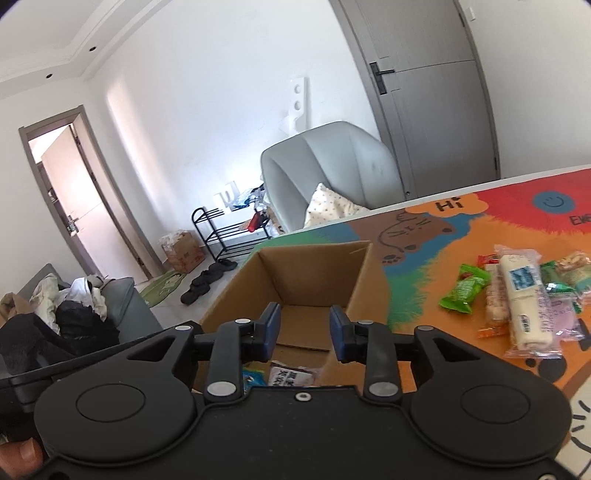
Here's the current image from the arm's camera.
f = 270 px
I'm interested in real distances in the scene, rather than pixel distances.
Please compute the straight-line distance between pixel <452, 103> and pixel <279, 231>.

Somewhere around 1.55 m.

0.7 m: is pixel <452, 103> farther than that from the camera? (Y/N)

Y

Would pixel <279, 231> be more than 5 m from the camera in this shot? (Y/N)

N

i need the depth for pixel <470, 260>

It's roughly 0.34 m from the lens.

